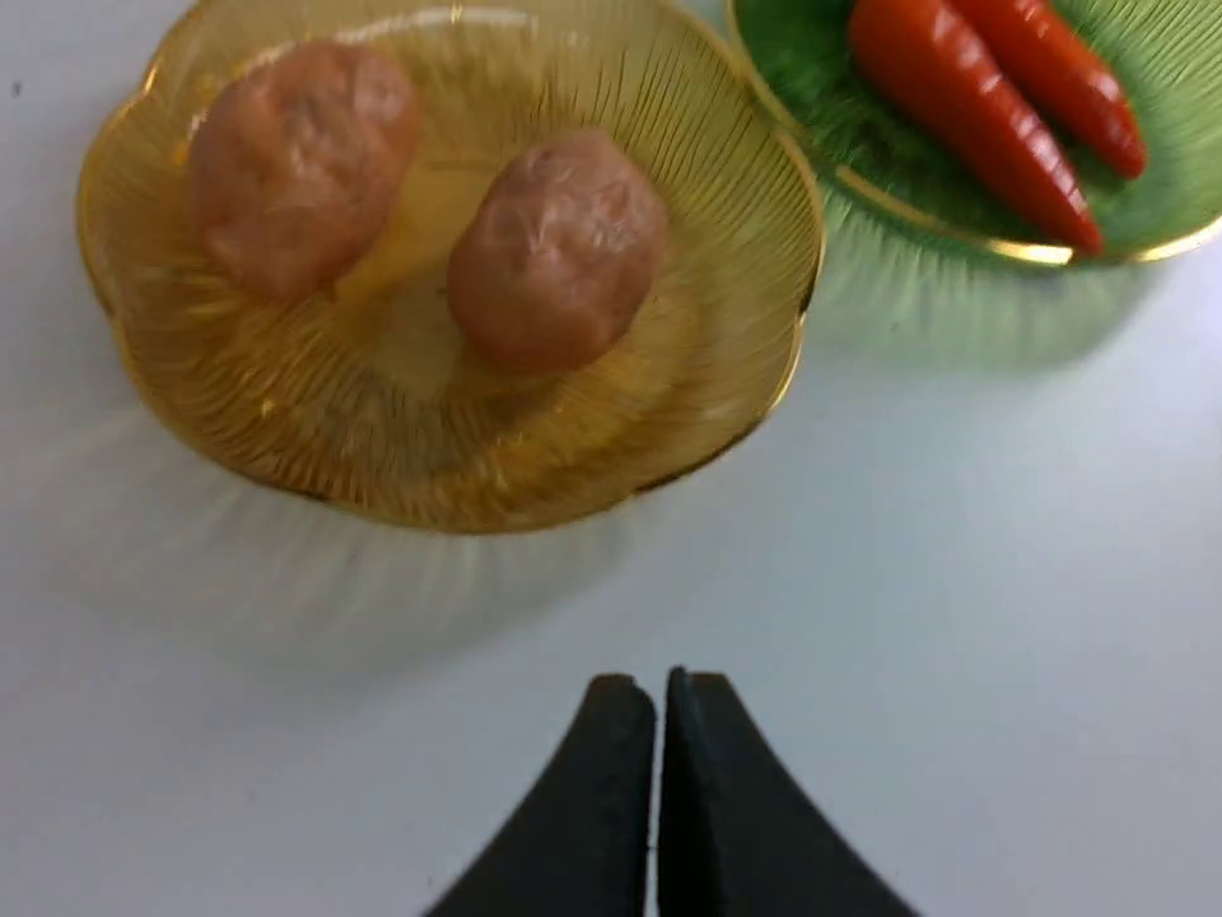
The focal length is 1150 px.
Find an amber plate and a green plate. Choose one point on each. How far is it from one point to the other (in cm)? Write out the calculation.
Amber plate: at (327, 392), depth ≈ 34.4 cm
Green plate: at (1181, 46), depth ≈ 49.9 cm
Offset in the image plane ≈ 36.5 cm
Depth offset = 49.9 − 34.4 = 15.5 cm
Total distance = √(offset in the image plane² + depth offset²) = √(36.5² + 15.5²) = 39.7 cm
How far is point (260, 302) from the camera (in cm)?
35.0
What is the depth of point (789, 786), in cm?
8.9
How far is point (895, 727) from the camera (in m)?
0.371
